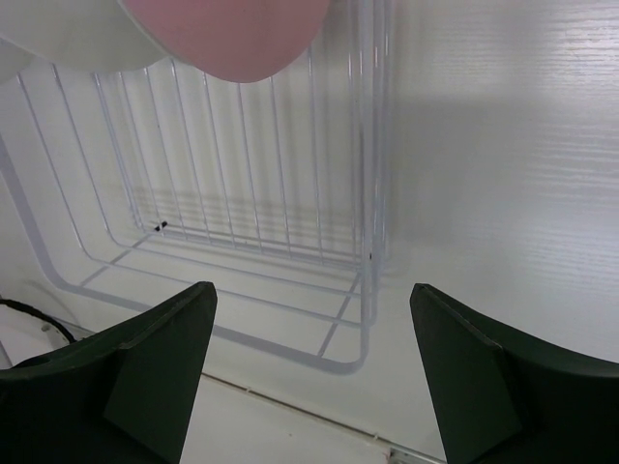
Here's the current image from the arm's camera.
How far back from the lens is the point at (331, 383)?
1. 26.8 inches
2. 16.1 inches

2. 16.1 inches

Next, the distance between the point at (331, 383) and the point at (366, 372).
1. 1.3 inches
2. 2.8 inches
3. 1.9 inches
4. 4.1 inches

3. 1.9 inches

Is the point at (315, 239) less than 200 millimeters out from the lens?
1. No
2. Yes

1. No

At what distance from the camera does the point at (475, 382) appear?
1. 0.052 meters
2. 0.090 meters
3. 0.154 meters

2. 0.090 meters

